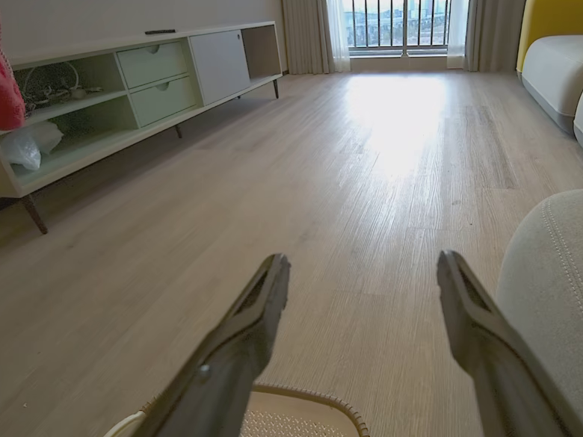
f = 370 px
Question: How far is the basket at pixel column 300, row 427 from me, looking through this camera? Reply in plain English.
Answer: The basket at pixel column 300, row 427 sits 45.7 cm from the camera.

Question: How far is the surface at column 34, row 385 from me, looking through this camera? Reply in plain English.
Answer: The surface at column 34, row 385 sits 78.3 cm from the camera.

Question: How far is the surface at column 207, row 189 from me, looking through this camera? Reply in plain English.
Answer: The surface at column 207, row 189 sits 146.0 cm from the camera.

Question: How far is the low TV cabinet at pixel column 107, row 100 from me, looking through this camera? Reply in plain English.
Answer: The low TV cabinet at pixel column 107, row 100 sits 146.4 cm from the camera.

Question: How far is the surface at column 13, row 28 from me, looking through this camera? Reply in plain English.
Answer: The surface at column 13, row 28 sits 146.0 cm from the camera.

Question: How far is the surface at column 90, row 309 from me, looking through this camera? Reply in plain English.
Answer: The surface at column 90, row 309 sits 95.0 cm from the camera.

